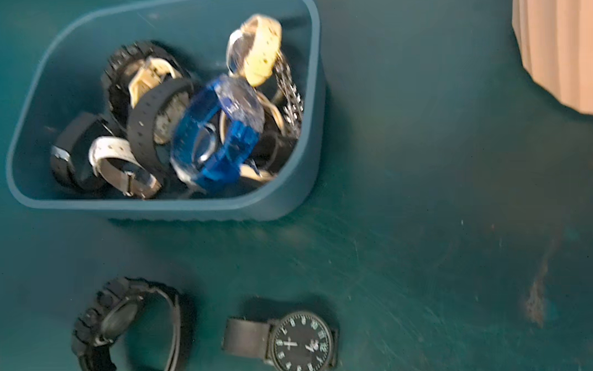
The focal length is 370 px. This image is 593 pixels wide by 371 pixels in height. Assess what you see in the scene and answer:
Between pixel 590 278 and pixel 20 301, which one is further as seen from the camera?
pixel 20 301

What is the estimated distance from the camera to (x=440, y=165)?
0.26 m

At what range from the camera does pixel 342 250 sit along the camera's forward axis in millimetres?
261

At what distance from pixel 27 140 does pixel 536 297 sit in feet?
1.25

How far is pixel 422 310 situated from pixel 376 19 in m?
0.23

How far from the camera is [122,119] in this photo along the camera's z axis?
329 millimetres

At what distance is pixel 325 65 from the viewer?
32.9cm

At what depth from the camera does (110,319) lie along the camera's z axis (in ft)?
0.83

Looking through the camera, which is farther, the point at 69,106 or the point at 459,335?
the point at 69,106

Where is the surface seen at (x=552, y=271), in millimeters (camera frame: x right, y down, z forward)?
(157, 50, 217)

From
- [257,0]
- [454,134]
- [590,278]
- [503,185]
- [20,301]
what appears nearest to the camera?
[590,278]

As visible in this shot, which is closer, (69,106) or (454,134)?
(454,134)

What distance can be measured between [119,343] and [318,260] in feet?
0.55

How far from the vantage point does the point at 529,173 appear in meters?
0.24

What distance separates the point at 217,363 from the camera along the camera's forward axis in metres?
0.26

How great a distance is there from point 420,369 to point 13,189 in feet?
1.00

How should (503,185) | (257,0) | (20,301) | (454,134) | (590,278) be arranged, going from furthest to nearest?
(20,301), (257,0), (454,134), (503,185), (590,278)

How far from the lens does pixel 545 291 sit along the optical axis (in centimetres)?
21.4

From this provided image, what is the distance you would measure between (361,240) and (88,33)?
11.11 inches

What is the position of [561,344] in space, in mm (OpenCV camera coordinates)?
(154, 86, 201)

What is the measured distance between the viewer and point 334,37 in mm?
337

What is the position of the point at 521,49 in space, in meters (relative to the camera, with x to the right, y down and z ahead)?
(0.156, -0.086, 0.259)

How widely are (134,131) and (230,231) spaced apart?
9.4cm
